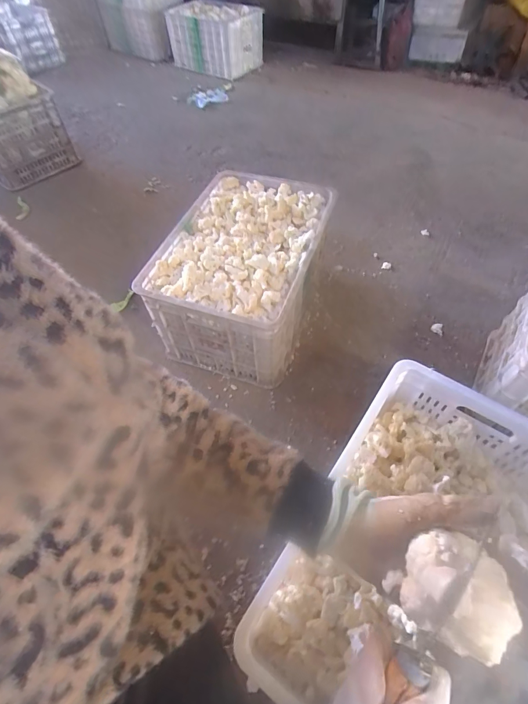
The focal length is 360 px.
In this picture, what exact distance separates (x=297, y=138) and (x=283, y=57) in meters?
0.619

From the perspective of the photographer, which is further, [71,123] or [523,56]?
[523,56]

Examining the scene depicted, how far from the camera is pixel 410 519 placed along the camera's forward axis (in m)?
0.287

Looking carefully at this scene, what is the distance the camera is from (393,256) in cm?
124.0

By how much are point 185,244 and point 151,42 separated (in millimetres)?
1458

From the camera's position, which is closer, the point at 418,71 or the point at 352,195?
the point at 352,195

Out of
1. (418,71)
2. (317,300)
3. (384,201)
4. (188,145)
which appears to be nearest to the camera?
(317,300)

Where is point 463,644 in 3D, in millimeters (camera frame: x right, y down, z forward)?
(135, 198, 241)

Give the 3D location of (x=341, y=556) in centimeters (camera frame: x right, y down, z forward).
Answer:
(6.6, 17.6, 30.5)

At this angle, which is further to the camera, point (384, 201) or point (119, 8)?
point (119, 8)

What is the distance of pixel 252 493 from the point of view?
32.8 cm

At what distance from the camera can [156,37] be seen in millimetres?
1623

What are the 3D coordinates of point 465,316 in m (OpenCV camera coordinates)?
(0.628, -0.110, 1.114)

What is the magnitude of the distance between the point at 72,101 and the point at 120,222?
743 millimetres

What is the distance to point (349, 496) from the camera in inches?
12.40

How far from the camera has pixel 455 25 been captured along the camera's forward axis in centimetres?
153.2

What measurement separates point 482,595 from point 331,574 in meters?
0.352

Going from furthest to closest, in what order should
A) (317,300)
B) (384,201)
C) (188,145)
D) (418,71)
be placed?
(418,71)
(188,145)
(384,201)
(317,300)

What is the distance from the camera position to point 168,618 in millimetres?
328

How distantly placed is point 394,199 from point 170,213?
830 mm

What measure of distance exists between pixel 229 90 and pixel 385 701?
1.980 m

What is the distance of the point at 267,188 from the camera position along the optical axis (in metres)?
0.975

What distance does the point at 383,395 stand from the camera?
0.656 meters
